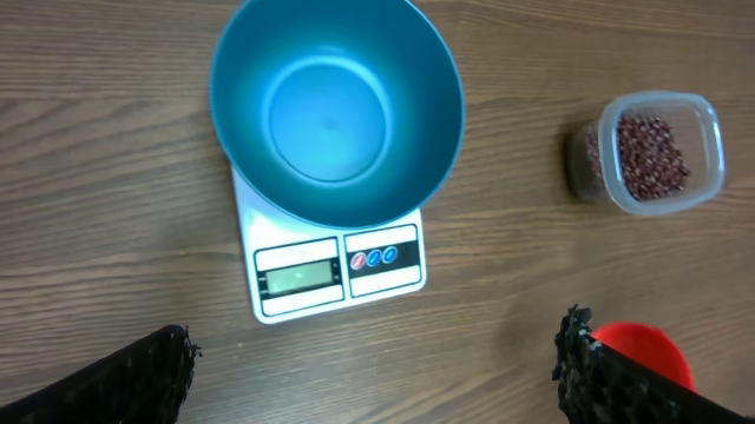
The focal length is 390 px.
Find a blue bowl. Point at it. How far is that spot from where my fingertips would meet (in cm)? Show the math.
Where the fingertips would meet: at (375, 348), depth ≈ 9.5 cm
Blue bowl: at (336, 93), depth ≈ 30.7 cm
Forward = object depth − fingertip depth = 30.7 − 9.5 = 21.2 cm
Right of the fingertips ≈ -3.3 cm
Down from the fingertips ≈ -13.0 cm
Total distance = √(forward² + right² + down²) = √(21.2² + (-3.3)² + (-13.0)²) = 25.1 cm
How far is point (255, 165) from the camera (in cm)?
25.9
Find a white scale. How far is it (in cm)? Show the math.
Pixel: (321, 270)
Edge pixels: (244, 248), (420, 222)
Span in pixels = √((420 − 244)² + (248 − 222)²) = 178 px
Physical span ≈ 15.1 cm
Distance from the camera = focal length × physical span / span in pixels = 390 × 15.1 / 178 = 33.1 cm
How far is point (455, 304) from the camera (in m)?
0.38
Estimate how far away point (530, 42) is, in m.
0.42
